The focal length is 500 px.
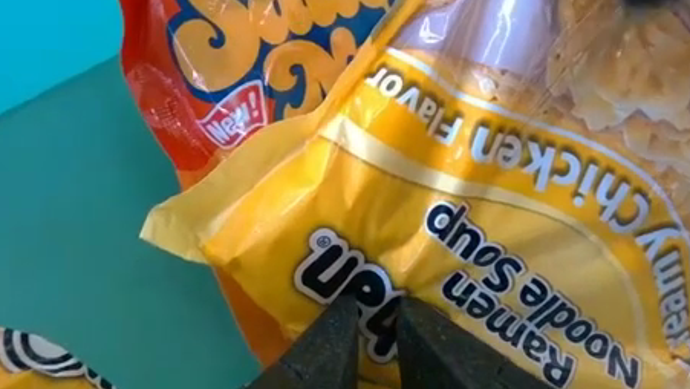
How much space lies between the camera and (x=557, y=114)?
4.15 inches

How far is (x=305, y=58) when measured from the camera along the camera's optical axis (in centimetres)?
12.1

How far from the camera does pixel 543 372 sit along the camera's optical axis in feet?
0.355

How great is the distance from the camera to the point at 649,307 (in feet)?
0.378

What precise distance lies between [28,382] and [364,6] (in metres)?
0.108

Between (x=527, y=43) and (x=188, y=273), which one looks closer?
(x=527, y=43)

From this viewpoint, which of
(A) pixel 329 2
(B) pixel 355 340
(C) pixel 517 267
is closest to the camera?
(B) pixel 355 340

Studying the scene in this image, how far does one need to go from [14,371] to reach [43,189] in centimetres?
7.6

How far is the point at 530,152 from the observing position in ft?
0.344

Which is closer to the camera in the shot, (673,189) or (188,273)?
(673,189)

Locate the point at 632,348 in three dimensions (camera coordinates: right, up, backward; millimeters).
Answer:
(68, -36, -116)

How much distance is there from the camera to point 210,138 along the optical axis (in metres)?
0.117

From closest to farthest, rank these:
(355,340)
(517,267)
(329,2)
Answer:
(355,340) → (517,267) → (329,2)

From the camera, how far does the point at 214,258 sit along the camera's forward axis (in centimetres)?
9.9

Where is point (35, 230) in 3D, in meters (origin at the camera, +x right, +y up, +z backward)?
(-0.082, -0.010, -0.128)

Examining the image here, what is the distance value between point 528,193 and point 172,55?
0.086 m

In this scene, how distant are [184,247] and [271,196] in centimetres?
2.1

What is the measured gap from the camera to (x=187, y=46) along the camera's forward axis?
0.382 feet

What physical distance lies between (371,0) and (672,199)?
0.280 feet

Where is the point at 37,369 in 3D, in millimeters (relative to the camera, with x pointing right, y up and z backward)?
(-49, -28, -75)

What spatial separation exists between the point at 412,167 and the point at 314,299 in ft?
0.110

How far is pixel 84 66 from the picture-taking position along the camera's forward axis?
156 millimetres

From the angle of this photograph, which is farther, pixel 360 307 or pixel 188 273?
pixel 188 273
